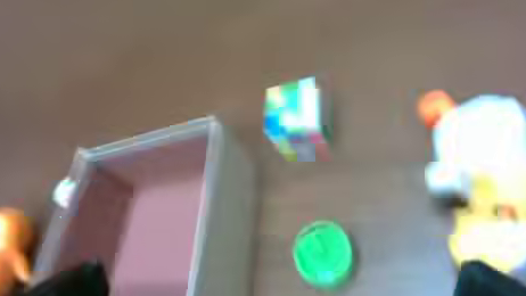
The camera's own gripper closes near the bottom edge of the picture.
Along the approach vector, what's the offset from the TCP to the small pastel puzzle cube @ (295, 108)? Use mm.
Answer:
Approximately 298 millimeters.
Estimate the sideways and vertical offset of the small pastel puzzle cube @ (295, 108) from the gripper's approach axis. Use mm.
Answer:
Right: 19 millimeters; down: 54 millimeters.
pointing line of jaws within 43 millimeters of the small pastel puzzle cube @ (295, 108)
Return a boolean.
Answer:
False
